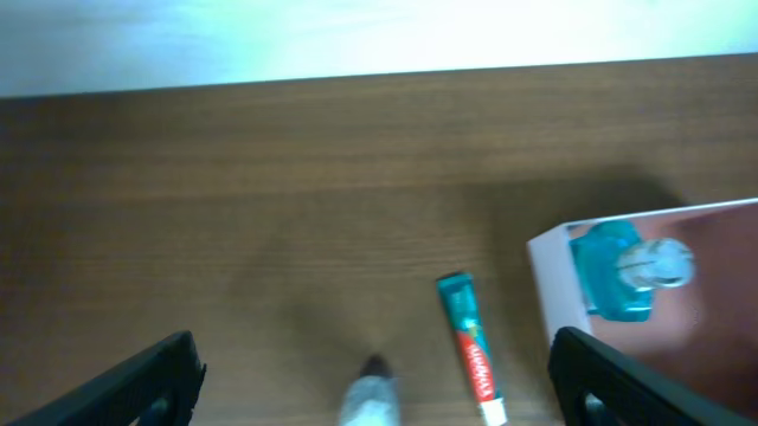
Seen from the camera, the toothpaste tube lies at a depth of 0.41 m.
Seen from the camera, the mouthwash bottle lies at a depth of 0.26 m.
I need to move sideways to line up with the toothpaste tube, and the move is 0.08 m to the right.
Seen from the wrist camera, the mouthwash bottle is offset from the fingertips by 0.17 m to the right.
